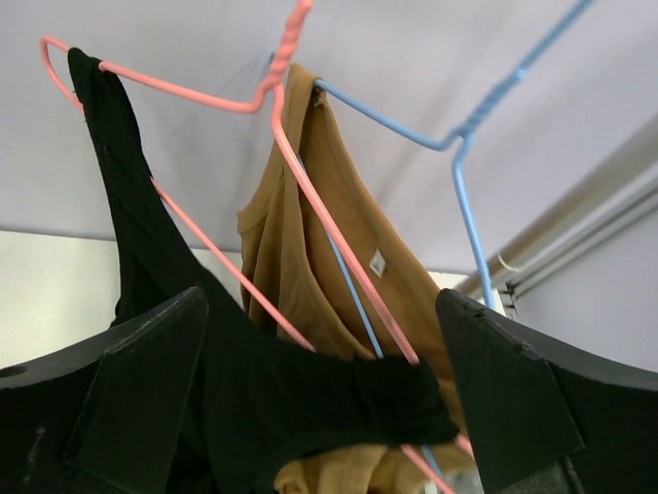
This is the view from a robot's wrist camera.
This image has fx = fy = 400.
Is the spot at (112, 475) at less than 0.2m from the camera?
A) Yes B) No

A) Yes

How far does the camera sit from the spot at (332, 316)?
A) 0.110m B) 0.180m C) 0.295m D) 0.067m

C) 0.295m

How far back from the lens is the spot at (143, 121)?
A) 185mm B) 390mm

B) 390mm

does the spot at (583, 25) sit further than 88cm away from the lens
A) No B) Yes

A) No

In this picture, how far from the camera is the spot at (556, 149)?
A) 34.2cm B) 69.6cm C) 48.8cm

C) 48.8cm

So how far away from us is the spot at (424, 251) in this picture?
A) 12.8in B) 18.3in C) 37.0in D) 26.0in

D) 26.0in

